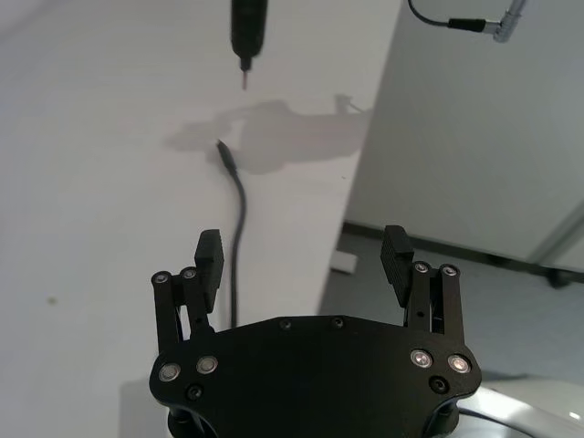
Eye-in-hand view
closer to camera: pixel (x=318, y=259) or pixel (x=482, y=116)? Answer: Pixel (x=318, y=259)
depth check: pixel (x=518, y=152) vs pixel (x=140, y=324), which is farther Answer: Pixel (x=518, y=152)
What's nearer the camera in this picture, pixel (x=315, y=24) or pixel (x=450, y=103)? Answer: Pixel (x=315, y=24)
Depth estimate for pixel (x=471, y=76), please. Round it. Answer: 68 centimeters
